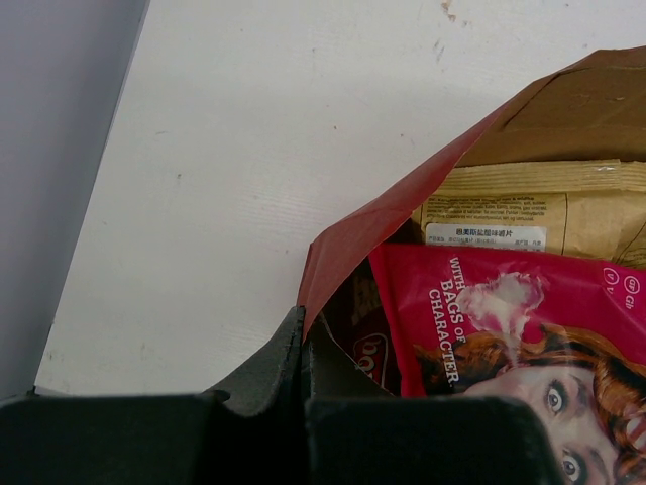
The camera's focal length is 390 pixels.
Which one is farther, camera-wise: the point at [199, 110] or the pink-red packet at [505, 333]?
The point at [199, 110].

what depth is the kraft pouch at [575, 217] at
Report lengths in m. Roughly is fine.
0.19 meters.

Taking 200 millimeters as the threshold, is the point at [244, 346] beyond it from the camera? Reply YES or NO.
YES.

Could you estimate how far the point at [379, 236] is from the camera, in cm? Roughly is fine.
12 centimeters.

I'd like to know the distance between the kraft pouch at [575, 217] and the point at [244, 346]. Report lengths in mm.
293 millimeters.

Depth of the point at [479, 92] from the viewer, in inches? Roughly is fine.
15 inches.

